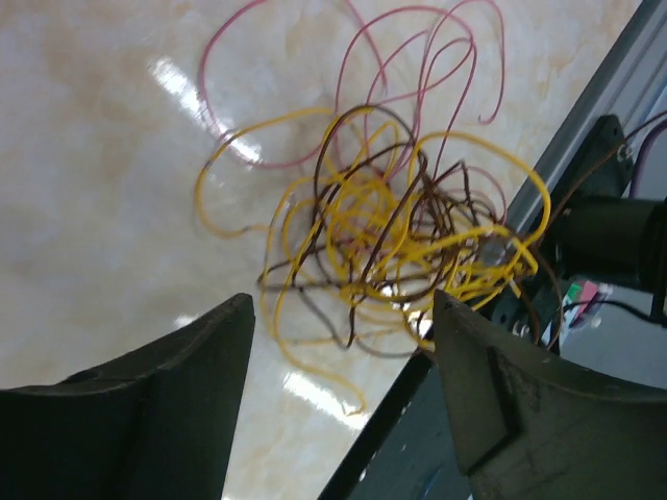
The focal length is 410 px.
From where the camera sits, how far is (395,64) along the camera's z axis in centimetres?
20.7

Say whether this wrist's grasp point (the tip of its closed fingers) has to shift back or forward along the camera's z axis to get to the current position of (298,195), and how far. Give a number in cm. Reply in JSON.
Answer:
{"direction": "forward", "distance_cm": 4.2}

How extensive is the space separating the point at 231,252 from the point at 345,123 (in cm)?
8.3

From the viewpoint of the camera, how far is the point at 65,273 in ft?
0.48

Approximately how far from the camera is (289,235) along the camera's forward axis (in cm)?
19.3

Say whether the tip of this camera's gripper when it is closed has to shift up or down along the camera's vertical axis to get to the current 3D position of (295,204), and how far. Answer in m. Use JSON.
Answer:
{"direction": "up", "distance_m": 0.041}

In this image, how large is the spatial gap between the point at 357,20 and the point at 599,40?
0.23 m

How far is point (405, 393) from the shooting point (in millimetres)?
260

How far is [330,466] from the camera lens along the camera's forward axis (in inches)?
9.29

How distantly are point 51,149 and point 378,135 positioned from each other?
14.1 cm

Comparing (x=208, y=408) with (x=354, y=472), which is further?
(x=354, y=472)

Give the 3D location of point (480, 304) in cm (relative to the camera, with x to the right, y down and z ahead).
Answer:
(9.4, 3.6, 27.0)

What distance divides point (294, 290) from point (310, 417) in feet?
0.24

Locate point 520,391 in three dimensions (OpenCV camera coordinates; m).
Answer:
(0.033, 0.025, 0.073)

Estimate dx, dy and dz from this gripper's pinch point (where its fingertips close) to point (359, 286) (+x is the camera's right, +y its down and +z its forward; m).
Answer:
(0.009, -0.001, 0.060)

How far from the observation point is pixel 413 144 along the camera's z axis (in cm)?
22.2

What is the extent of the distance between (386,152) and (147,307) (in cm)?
13.5

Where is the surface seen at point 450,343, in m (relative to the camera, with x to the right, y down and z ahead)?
(0.033, 0.027, 0.121)

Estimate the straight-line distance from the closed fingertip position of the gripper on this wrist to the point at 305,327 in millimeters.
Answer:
65

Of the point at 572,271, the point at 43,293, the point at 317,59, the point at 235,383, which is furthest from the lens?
the point at 572,271

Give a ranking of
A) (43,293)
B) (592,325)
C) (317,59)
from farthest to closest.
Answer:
(592,325)
(317,59)
(43,293)

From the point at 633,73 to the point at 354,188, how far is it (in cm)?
29.6

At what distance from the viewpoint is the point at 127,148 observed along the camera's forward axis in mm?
149

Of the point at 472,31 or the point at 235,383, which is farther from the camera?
the point at 472,31

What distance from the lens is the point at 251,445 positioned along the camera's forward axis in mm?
204

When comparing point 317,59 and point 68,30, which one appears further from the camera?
point 317,59

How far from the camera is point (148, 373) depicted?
7.6 cm
